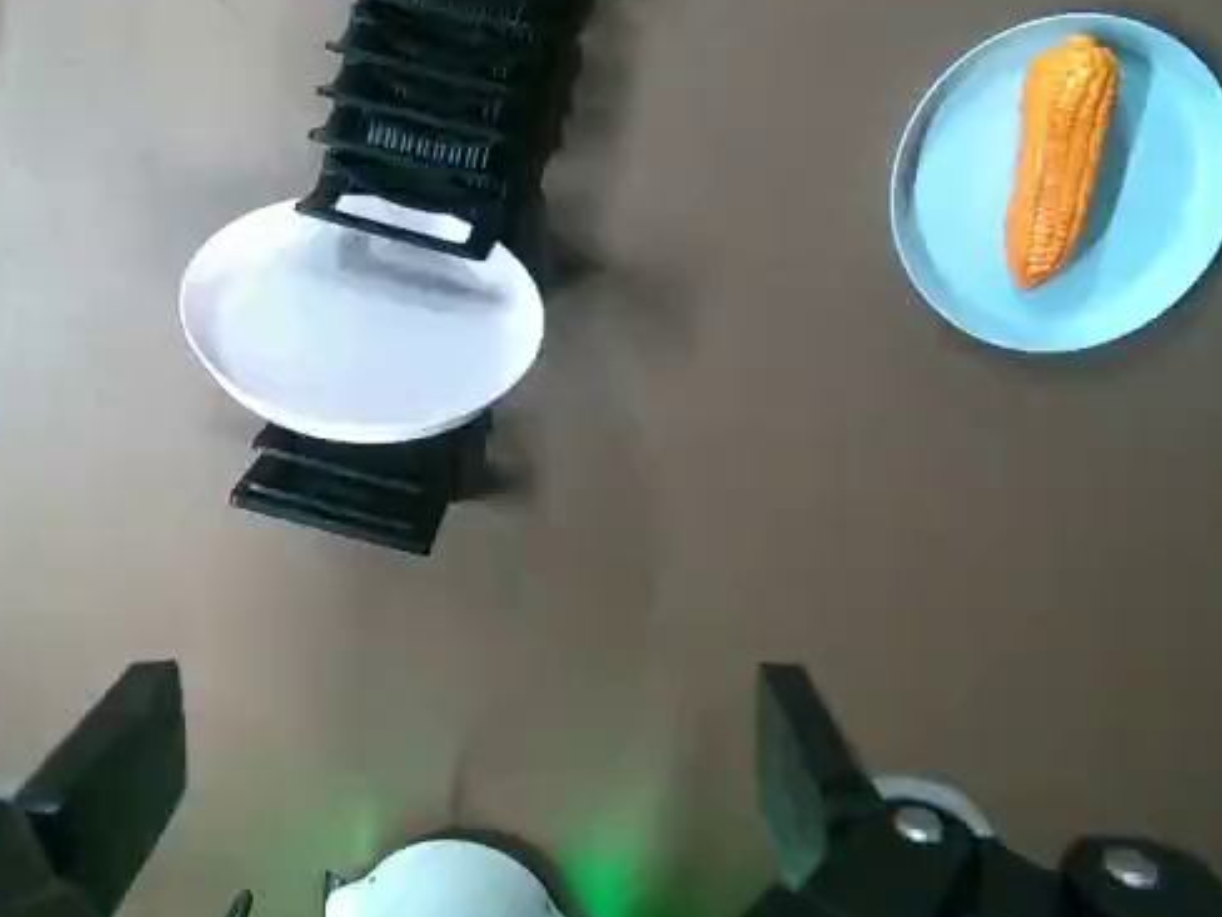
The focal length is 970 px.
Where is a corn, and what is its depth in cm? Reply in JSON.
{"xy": [1052, 154], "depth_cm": 50.5}
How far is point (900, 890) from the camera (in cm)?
8.7
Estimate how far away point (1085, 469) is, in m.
0.58
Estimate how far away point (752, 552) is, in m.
0.61
